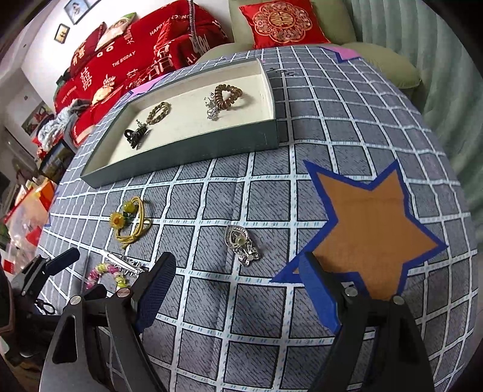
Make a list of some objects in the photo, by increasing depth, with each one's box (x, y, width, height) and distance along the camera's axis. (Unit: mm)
- silver brooch: [225, 225, 35, 42], 135 mm
- silver hair clip: [100, 250, 47, 28], 145 mm
- colorful beaded bracelet: [86, 263, 44, 27], 154 mm
- shallow rectangular box: [81, 58, 198, 130], 218 mm
- brown beaded bracelet: [214, 84, 29, 26], 218 mm
- silver brooch: [205, 93, 15, 28], 225 mm

